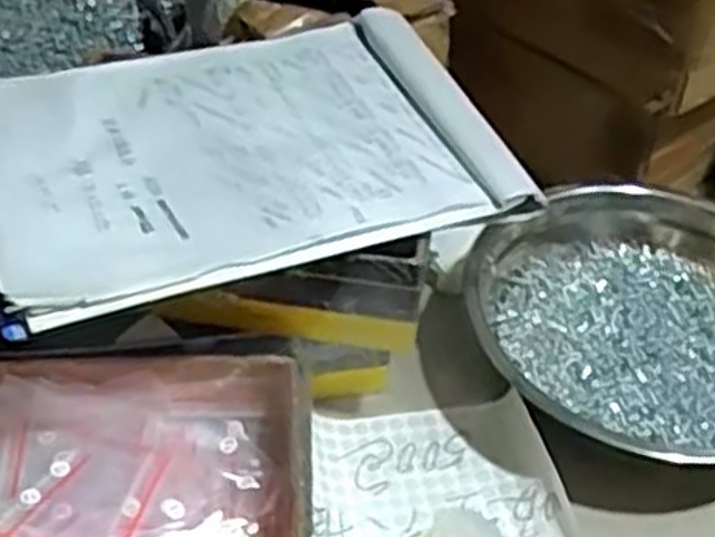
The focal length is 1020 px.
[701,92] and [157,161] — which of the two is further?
[701,92]

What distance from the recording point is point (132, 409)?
61.0cm

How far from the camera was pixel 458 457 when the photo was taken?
0.655 m

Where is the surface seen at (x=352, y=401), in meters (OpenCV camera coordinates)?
(-0.004, 0.089, 0.681)

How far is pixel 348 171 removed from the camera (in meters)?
0.599

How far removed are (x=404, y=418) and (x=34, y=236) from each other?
26.6cm

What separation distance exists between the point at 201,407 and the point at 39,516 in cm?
11.3

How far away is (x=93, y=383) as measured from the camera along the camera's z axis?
1.982ft

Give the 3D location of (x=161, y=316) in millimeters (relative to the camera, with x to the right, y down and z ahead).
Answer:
(-115, 28, 601)

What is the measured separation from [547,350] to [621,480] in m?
0.100

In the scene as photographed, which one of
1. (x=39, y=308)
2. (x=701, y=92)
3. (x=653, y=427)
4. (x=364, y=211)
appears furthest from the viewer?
(x=701, y=92)

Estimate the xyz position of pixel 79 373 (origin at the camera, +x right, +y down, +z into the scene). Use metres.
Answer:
(-0.163, 0.062, 0.600)

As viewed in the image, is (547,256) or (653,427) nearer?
(653,427)

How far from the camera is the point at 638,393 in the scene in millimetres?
682

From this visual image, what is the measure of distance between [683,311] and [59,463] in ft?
1.457

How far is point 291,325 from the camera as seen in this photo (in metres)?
0.619

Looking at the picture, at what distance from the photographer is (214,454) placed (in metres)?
0.599

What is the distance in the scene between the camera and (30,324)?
0.501m

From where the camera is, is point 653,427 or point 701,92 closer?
point 653,427

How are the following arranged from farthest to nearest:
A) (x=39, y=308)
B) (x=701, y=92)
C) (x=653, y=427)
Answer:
(x=701, y=92) > (x=653, y=427) > (x=39, y=308)

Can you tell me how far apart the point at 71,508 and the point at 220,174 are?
0.203m

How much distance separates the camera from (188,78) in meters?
0.665

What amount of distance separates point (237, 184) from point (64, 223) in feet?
0.323
